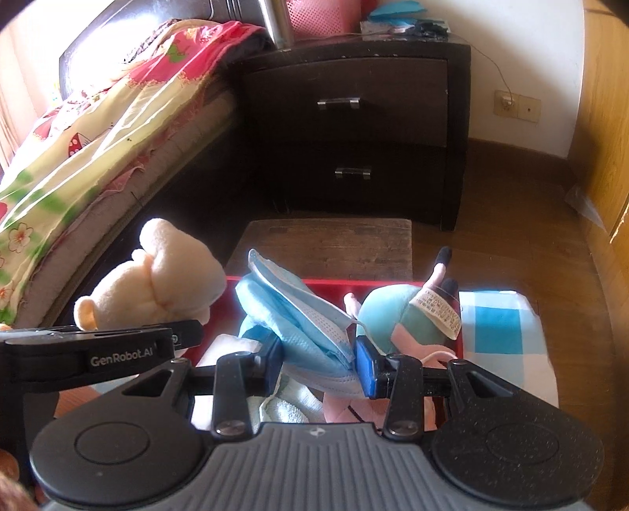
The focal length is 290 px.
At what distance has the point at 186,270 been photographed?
0.171 meters

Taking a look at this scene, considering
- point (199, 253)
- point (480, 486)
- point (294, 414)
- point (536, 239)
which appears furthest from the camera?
point (536, 239)

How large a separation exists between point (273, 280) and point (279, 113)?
0.620m

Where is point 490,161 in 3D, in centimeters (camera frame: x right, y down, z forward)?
(61.8, -40.1, 86.0)

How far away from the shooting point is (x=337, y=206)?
2.636ft

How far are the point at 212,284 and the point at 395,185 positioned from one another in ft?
1.979

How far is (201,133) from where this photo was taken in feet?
1.887

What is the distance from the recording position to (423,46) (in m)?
0.402

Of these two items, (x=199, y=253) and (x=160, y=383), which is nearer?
(x=160, y=383)

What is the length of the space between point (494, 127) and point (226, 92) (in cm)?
85.1

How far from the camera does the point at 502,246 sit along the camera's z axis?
2.195 feet

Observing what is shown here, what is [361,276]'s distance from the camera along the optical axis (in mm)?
376

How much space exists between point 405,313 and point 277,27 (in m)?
0.712

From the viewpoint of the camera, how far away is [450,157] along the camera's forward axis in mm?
562

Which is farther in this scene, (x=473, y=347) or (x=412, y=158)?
(x=412, y=158)

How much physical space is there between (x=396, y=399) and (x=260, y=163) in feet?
2.618

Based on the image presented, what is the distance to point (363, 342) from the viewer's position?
0.115m

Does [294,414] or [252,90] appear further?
[252,90]

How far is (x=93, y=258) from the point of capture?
0.391 meters

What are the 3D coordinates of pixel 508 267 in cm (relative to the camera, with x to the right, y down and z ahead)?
(48.3, -1.6, 62.5)

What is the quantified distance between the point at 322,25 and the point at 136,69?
1.653 feet

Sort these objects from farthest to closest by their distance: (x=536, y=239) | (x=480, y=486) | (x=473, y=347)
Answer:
(x=536, y=239) > (x=473, y=347) > (x=480, y=486)

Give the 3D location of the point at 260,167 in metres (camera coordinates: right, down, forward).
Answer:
(-0.158, -0.299, 0.778)
